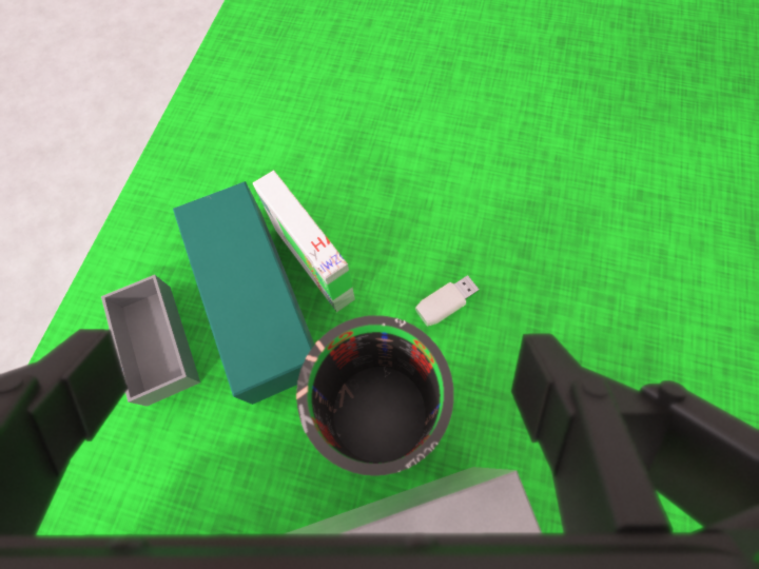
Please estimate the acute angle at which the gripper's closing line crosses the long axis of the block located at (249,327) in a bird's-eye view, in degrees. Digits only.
66

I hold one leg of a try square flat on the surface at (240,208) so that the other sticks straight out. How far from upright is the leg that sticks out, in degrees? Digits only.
0

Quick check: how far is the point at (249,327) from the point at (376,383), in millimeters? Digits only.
80

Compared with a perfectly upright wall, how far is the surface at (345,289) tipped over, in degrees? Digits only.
0

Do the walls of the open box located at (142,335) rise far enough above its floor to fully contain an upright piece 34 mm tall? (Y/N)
N.

